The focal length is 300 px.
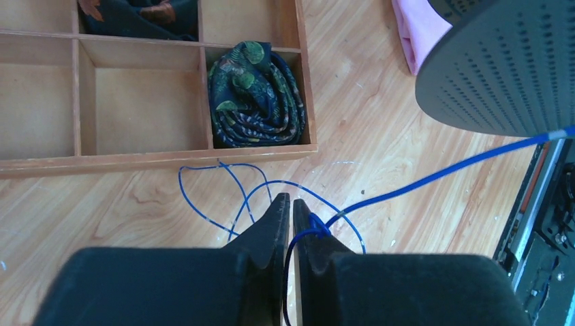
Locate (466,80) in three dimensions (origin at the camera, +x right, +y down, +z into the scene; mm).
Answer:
(61, -28, 100)

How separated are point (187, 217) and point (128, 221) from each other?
0.149 feet

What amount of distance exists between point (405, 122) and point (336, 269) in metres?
0.343

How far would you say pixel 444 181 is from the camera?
1.155 feet

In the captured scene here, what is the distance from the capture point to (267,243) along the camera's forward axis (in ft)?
0.283

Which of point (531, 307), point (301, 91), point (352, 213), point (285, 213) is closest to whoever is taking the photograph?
point (285, 213)

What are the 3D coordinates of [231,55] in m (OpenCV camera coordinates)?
(-0.039, -0.075, 0.207)

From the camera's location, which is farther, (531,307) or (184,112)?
(531,307)

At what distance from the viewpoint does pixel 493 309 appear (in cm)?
3.0

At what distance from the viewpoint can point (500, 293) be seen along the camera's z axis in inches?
1.24

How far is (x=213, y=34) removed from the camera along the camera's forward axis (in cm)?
27.9

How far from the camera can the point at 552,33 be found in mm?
71

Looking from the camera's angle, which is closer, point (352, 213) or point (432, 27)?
point (352, 213)

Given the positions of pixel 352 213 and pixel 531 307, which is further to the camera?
pixel 531 307

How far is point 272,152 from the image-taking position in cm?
23.5

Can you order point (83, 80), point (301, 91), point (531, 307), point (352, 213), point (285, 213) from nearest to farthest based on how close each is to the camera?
point (285, 213)
point (83, 80)
point (301, 91)
point (352, 213)
point (531, 307)

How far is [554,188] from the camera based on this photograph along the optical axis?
16.08 inches

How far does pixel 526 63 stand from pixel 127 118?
26.0 cm

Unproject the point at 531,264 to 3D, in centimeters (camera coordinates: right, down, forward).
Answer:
(32.7, 13.7, 38.3)

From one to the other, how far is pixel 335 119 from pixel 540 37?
0.243 metres

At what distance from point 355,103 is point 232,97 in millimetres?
161

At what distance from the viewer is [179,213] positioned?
25.3 centimetres

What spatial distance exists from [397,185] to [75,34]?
318 mm
